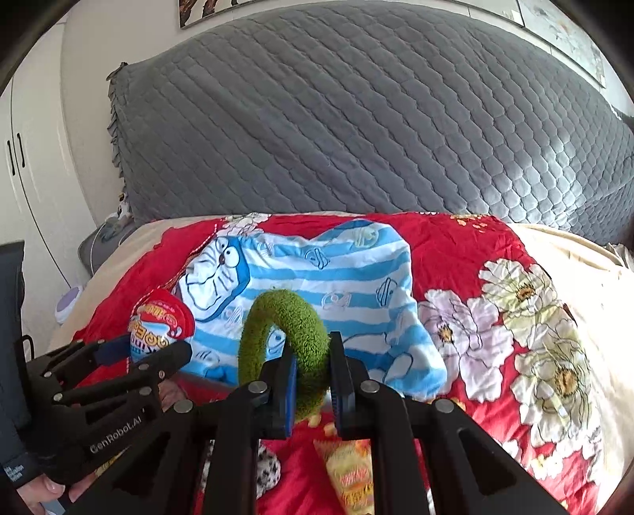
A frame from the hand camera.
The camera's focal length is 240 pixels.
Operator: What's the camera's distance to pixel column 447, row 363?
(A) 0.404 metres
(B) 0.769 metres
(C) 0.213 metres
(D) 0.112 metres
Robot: (C)
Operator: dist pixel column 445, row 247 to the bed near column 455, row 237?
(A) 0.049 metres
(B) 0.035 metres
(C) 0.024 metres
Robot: (B)
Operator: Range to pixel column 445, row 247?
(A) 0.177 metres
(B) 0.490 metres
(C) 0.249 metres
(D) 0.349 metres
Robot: (D)
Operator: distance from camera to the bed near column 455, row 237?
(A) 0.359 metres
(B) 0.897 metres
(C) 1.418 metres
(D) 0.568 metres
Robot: (A)
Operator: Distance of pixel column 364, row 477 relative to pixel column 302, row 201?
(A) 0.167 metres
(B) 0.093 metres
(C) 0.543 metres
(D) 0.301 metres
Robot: (C)
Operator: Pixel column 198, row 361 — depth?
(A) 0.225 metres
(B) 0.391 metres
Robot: (A)
